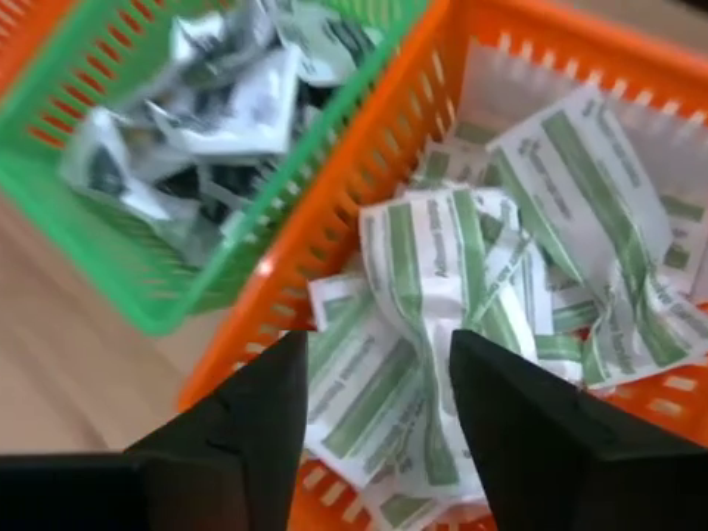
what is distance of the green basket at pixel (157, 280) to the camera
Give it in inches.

Estimated at 6.3in.

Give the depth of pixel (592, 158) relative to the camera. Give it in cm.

Somewhere near 13.6cm.

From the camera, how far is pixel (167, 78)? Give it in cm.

Roughly 17.0cm from the viewpoint.

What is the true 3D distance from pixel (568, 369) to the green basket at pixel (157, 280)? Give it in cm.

Estimated: 12.9cm.

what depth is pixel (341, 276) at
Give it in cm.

Pixel (341, 276) sits about 14.7cm away.

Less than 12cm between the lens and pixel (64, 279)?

no

